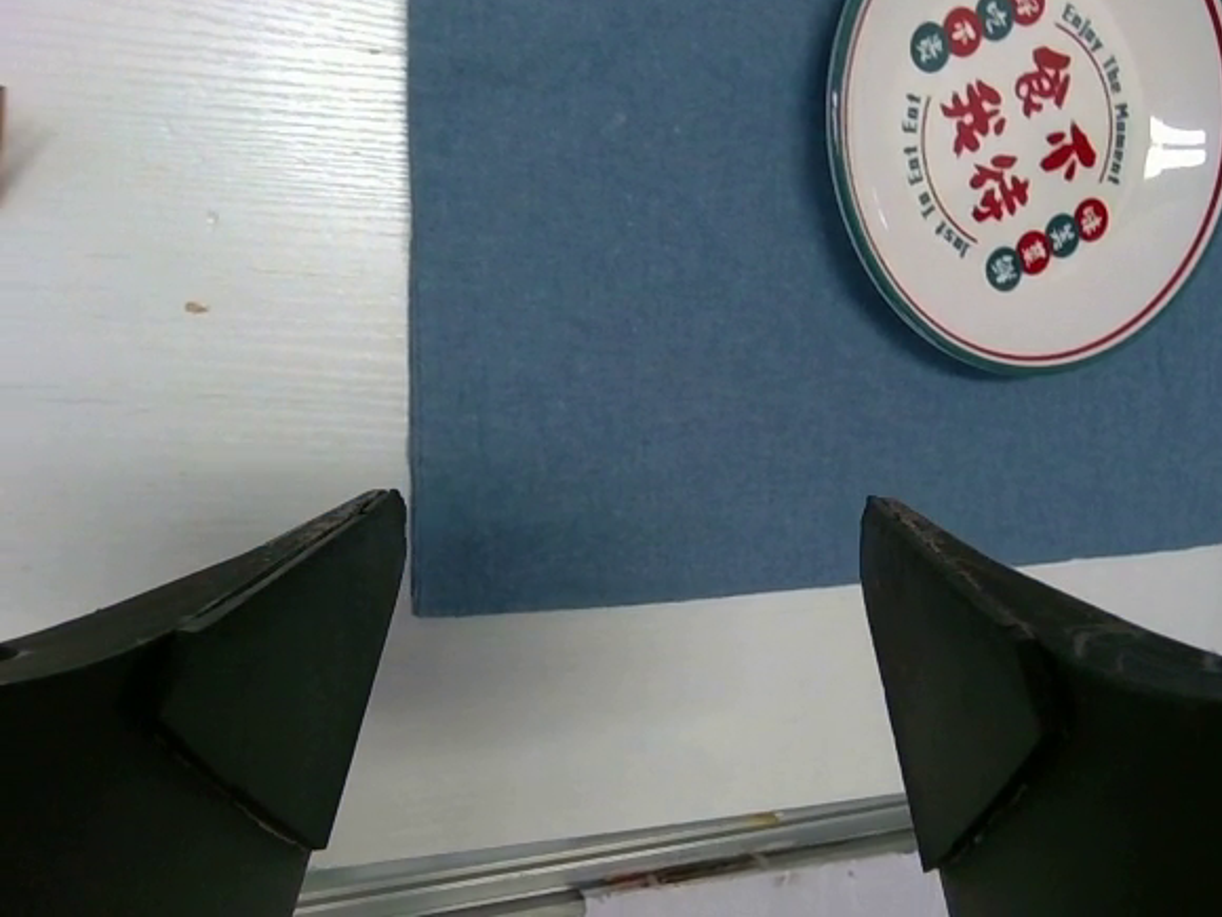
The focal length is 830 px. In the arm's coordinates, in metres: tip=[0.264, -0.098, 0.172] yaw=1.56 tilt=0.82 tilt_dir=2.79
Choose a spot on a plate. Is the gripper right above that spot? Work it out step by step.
Plate: at (1037, 68)
Going straight down, the gripper lands at: (500, 415)
Offset right in the image ≈ 0.220 m
Offset up in the image ≈ 0.136 m
Image right, in the arm's axes = (cos(yaw), sin(yaw)) = (cos(1.56), sin(1.56)) = (0.011, 1.000)
Image up, in the arm's axes = (-sin(yaw), cos(yaw)) = (-1.000, 0.011)
Move = offset right · image right + offset up · image up = 0.220 · (0.011, 1.000) + 0.136 · (-1.000, 0.011) = (-0.134, 0.221) m
New position = tip + move = (0.264, -0.098) + (-0.134, 0.221) = (0.130, 0.123) m
Distance to move = √((-0.134)² + 0.221²) = 0.258 m
Lined up (within 0.02 m)? 0.258 ≥ 0.02, so no
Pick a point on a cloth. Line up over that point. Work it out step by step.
Cloth: at (671, 384)
Going straight down, the gripper lands at: (500, 415)
Offset right in the image ≈ 0.064 m
Offset up in the image ≈ 0.010 m
Image right, in the arm's axes = (cos(yaw), sin(yaw)) = (cos(1.56), sin(1.56)) = (0.011, 1.000)
Image up, in the arm's axes = (-sin(yaw), cos(yaw)) = (-1.000, 0.011)
Move = offset right · image right + offset up · image up = 0.064 · (0.011, 1.000) + 0.010 · (-1.000, 0.011) = (-0.009, 0.064) m
New position = tip + move = (0.264, -0.098) + (-0.009, 0.064) = (0.255, -0.034) m
Distance to move = √((-0.009)² + 0.064²) = 0.065 m
Lined up before the move (within 0.02 m)? 0.065 ≥ 0.02, so no
